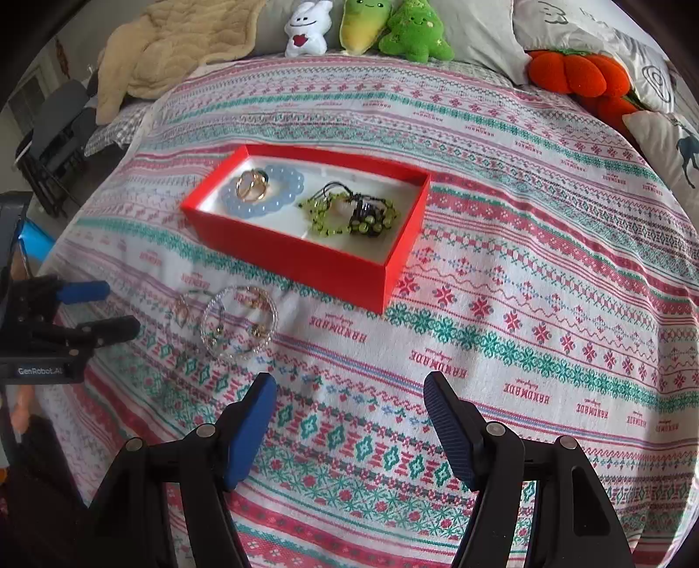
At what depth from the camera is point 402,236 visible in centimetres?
15.4

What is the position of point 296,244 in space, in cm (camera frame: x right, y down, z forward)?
(-3.4, -3.8, 16.2)

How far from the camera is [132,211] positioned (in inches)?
10.18

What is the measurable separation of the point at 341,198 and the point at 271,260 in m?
0.072

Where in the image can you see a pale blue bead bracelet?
(253, 209)

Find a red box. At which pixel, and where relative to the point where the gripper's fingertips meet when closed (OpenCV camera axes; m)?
(305, 258), offset (-0.031, -0.067, 0.043)

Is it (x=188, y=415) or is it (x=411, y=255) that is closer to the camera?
(x=188, y=415)

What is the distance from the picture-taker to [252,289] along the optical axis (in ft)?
0.704

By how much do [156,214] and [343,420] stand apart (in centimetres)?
31.1

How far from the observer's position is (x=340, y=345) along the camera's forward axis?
18.9 centimetres

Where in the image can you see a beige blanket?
[174,47]

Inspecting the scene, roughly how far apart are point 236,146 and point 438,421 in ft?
1.224

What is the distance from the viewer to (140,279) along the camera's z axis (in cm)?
22.4

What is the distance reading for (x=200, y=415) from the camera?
0.557 feet

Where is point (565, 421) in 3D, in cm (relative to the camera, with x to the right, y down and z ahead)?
(16.7, 9.0, 14.5)

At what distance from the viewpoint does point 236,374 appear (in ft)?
0.609

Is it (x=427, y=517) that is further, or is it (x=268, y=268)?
(x=268, y=268)

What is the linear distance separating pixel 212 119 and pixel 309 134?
0.219m

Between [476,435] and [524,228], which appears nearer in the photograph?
[476,435]

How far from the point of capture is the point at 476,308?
0.191 m
